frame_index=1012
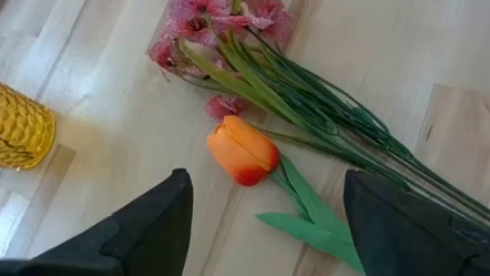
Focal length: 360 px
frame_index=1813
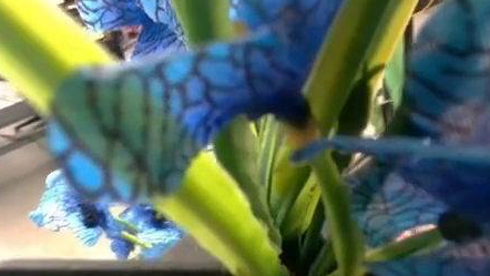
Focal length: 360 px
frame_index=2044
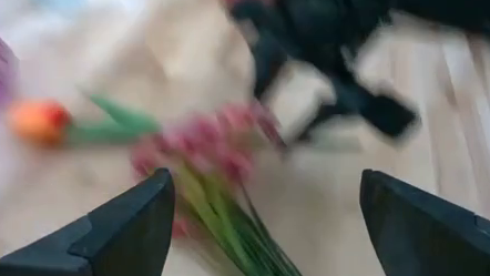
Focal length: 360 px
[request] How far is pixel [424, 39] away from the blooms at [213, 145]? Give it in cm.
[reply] 46.7 centimetres
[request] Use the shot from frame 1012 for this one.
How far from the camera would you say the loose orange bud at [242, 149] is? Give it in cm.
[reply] 22.0 centimetres
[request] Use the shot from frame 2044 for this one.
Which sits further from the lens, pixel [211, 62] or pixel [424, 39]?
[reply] Pixel [424, 39]
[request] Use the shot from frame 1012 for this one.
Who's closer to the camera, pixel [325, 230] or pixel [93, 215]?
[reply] Pixel [325, 230]
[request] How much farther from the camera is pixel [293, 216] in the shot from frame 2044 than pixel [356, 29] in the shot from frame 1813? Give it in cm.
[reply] 24.3 centimetres
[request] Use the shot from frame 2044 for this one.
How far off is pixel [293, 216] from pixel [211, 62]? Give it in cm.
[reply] 21.4 centimetres
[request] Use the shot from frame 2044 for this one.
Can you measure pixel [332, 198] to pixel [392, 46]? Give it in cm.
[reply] 31.9 centimetres
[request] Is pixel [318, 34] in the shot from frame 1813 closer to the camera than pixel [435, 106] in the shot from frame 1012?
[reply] Yes
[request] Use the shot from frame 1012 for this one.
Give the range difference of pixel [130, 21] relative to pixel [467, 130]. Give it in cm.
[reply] 10.2 centimetres
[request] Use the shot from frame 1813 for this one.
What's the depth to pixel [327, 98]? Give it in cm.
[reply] 7.0 centimetres
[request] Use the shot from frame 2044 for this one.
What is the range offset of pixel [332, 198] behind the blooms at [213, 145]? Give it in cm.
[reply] 6.9 centimetres
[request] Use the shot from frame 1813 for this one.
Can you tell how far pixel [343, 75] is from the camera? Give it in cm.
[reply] 6.8 centimetres
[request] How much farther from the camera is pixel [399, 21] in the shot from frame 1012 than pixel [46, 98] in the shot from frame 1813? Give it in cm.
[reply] 19.3 centimetres
